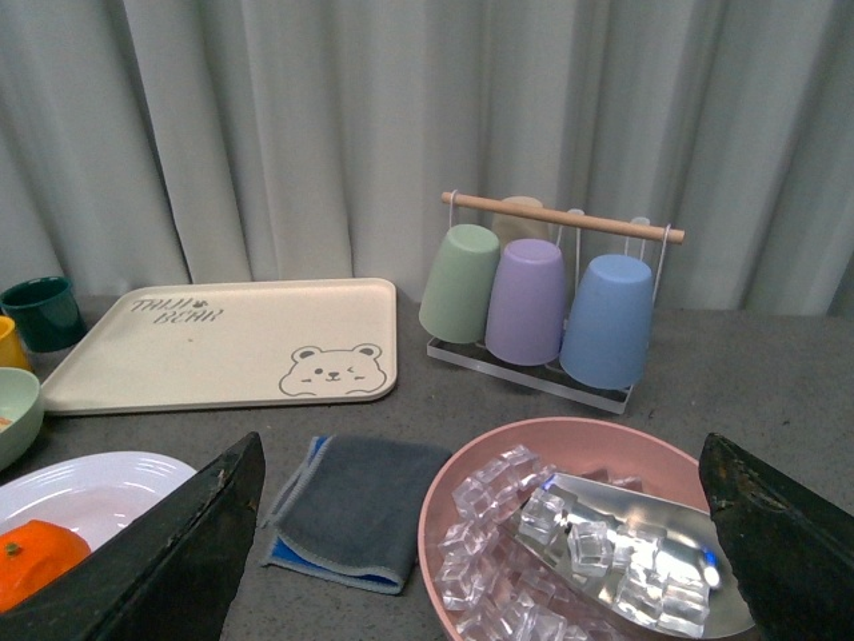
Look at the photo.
Would the orange near (40, 550) be in the half of this photo touching the neighbouring image if the neighbour went on the left?
Answer: Yes
If the gripper and the orange near (40, 550) were listed in the camera's left-to-right order, would the orange near (40, 550) come first?
Answer: Yes
